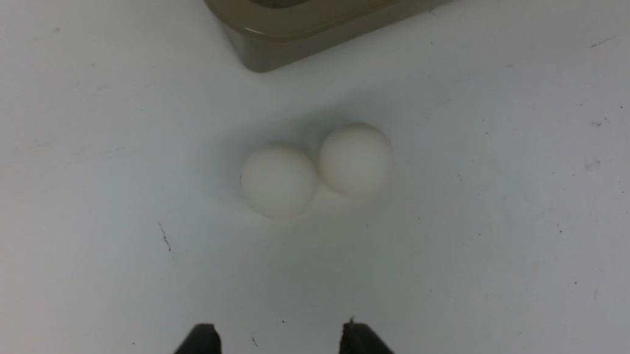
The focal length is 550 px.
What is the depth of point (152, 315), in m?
0.282
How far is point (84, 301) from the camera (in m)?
0.279
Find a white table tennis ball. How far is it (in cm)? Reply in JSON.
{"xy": [356, 151], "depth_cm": 29.0}
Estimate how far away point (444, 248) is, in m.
0.318
